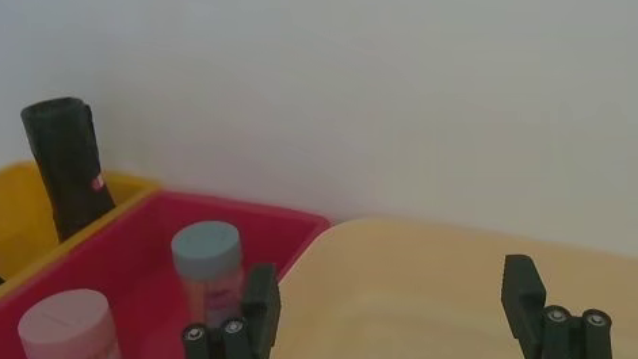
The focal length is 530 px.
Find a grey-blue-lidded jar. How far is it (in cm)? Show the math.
Position in the image: (206, 247)
Edge pixels: (181, 277), (241, 269)
Apparent size = sqrt((241 - 181)^2 + (277 - 269)^2) = 61 px
Physical size ≈ 4.3 cm
Depth = focal length * physical size / apparent size = 530 * 4.3 / 61 = 37.4 cm
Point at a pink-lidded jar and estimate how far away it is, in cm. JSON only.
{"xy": [67, 332], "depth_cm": 30.6}
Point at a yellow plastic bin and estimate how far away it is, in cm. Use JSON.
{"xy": [4, 209], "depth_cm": 52.2}
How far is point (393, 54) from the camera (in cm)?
39.1
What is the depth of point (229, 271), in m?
0.39
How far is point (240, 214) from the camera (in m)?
0.46
